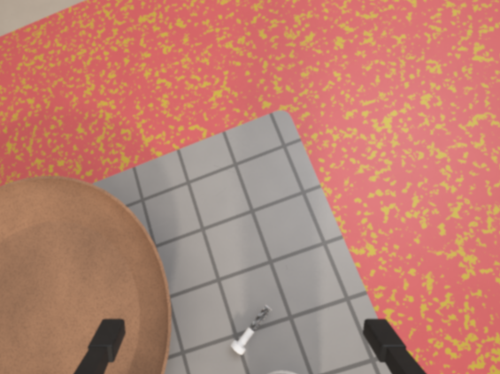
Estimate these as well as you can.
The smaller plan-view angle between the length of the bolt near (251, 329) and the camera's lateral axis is 52 degrees.
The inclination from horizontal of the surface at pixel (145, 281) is 31 degrees.
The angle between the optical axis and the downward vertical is 19 degrees.
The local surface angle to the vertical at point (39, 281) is 90 degrees.
